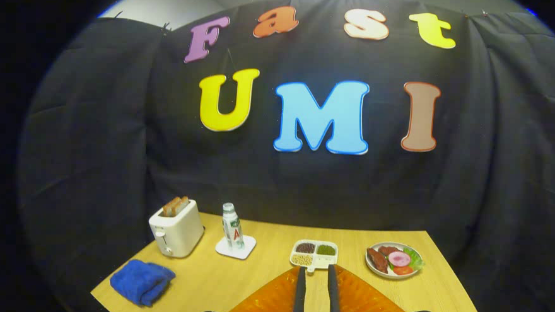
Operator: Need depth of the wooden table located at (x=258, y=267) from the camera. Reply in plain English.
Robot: The camera sees the wooden table located at (x=258, y=267) at a depth of 553 mm.
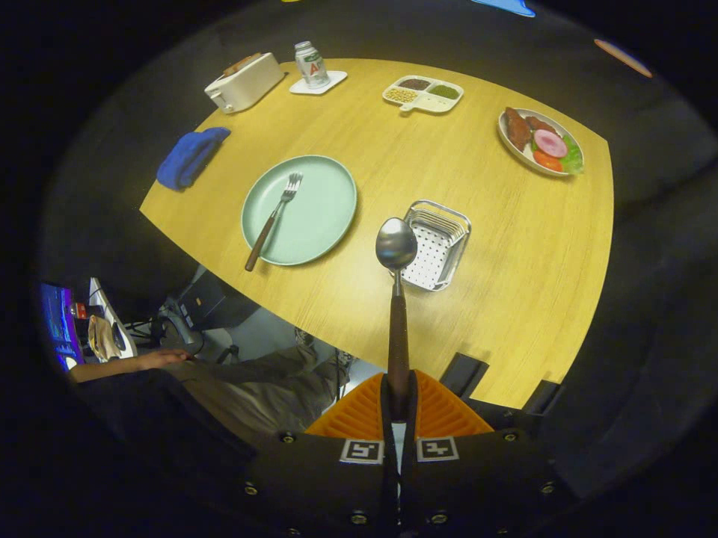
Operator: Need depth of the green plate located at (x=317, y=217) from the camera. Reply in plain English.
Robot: The camera sees the green plate located at (x=317, y=217) at a depth of 382 mm.
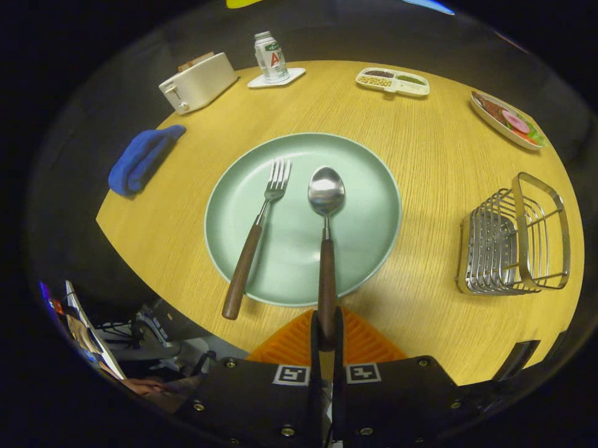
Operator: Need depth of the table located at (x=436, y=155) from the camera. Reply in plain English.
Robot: The camera sees the table located at (x=436, y=155) at a depth of 213 mm.
